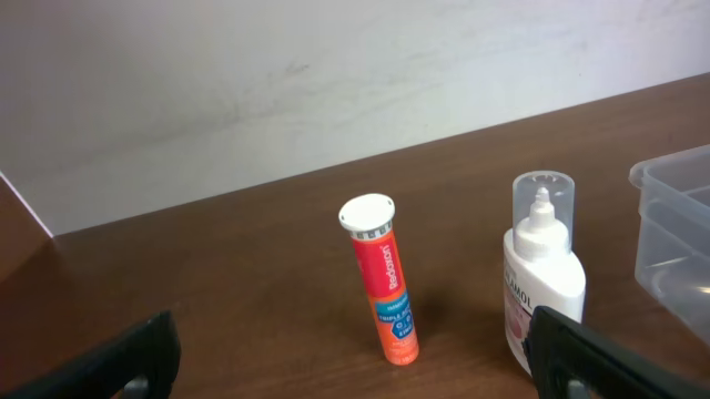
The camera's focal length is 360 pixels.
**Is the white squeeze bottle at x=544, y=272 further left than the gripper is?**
no

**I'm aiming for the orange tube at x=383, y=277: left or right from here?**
right

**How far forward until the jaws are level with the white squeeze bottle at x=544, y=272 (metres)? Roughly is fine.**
0.09 m

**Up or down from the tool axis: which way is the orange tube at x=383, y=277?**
down

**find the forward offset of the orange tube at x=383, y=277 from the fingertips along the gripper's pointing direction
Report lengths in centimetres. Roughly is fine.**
11 cm

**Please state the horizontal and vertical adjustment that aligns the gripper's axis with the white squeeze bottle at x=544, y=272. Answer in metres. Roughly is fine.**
0.11 m right, 0.05 m down

